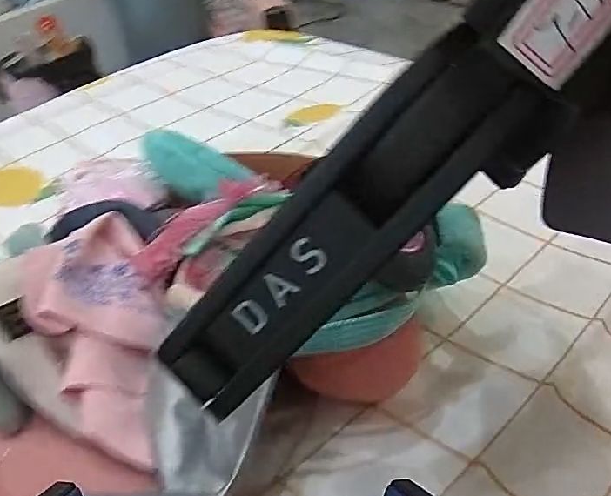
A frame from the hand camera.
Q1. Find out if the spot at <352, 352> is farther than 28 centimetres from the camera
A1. no

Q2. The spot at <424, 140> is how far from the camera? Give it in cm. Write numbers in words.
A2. eleven centimetres

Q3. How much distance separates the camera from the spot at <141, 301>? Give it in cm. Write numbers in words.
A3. twenty-six centimetres

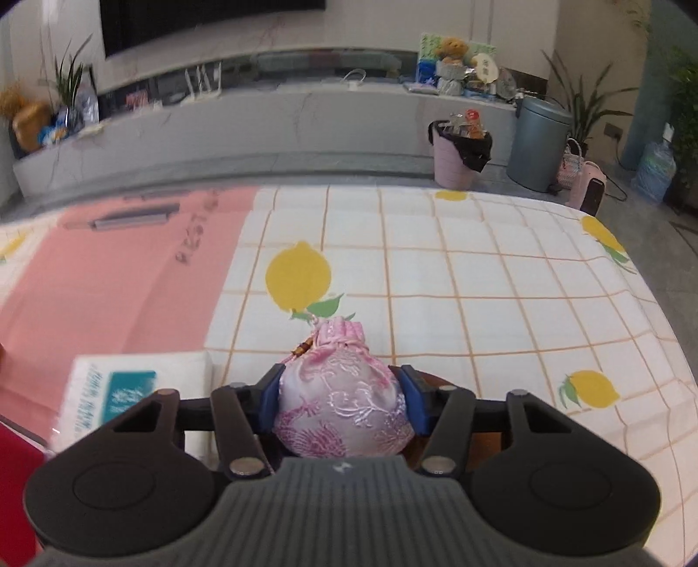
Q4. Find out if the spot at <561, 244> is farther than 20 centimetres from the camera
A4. yes

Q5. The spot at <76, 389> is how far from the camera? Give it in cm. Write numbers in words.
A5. fourteen centimetres

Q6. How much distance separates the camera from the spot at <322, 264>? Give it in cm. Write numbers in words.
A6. twenty-three centimetres

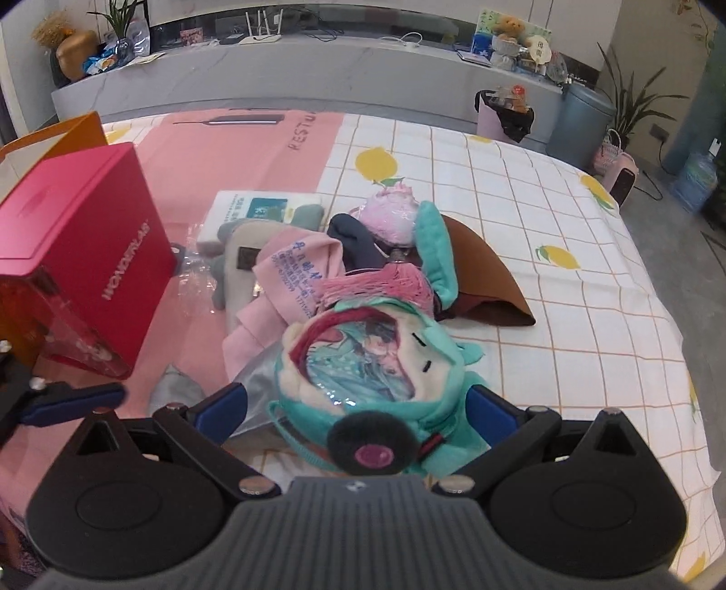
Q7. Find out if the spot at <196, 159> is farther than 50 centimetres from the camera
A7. no

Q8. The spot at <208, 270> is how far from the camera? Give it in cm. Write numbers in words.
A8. twenty-five centimetres

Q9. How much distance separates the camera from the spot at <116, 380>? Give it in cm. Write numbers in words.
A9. nineteen centimetres

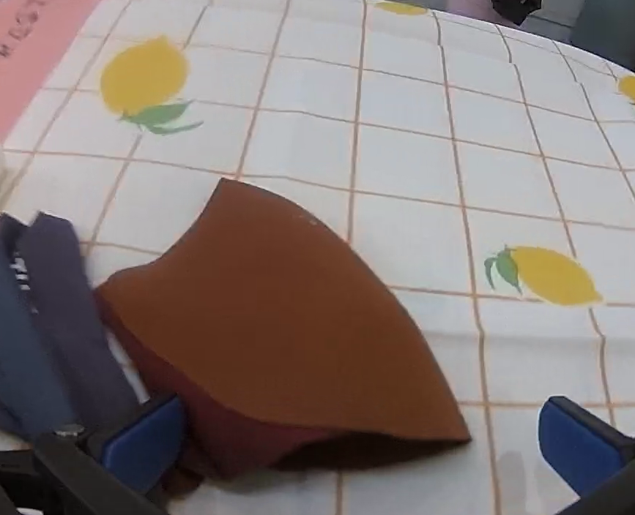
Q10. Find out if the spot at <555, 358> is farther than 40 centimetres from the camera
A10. no

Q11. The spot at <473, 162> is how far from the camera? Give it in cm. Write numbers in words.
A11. twenty-five centimetres

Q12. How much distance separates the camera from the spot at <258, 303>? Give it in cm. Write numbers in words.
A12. seventeen centimetres

